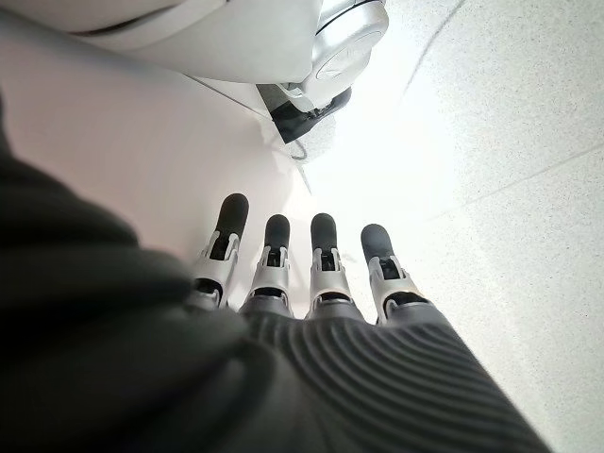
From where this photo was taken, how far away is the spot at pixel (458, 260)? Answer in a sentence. I'd say 56.5 cm.
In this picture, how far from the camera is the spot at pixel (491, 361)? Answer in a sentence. It's about 58.8 cm away.
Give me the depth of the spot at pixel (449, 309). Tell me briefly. Maybe 58.3 cm.
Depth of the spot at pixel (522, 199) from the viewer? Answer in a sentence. The depth is 52.5 cm.
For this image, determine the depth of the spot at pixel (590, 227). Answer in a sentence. The spot at pixel (590, 227) sits about 51.6 cm away.
